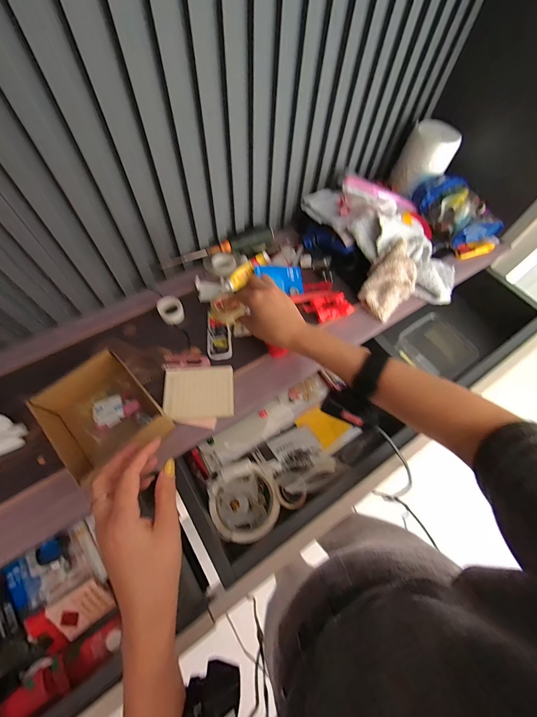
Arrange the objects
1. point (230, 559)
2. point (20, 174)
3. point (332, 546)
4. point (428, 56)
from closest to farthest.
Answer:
point (230, 559), point (428, 56), point (332, 546), point (20, 174)

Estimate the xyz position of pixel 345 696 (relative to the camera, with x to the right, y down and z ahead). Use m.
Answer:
(0.064, 0.281, 0.239)

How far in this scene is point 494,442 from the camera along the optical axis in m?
0.250

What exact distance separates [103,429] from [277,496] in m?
0.266

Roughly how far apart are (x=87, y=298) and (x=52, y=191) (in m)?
0.452

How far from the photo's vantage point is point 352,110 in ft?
1.566

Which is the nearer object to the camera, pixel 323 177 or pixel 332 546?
pixel 323 177

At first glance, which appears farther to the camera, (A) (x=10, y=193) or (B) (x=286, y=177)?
(A) (x=10, y=193)

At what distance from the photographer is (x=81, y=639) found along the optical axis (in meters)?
0.367

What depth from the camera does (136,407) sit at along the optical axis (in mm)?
388

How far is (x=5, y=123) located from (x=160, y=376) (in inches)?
32.95

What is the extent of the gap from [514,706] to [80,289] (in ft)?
4.771

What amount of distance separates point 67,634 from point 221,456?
28.6 centimetres

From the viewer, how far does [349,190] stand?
0.535 metres

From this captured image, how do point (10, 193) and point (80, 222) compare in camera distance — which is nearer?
point (10, 193)

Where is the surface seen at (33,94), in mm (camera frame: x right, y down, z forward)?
(-575, -644, 702)

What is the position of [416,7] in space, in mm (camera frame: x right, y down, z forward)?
(209, -494, 404)

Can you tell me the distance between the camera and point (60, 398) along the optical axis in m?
0.372

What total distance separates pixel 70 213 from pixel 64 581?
1015 mm

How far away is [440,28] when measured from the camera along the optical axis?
444 millimetres

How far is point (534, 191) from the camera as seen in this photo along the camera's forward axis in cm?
53.7

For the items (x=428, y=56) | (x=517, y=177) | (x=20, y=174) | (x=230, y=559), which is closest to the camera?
(x=230, y=559)

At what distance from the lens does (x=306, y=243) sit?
0.552 m
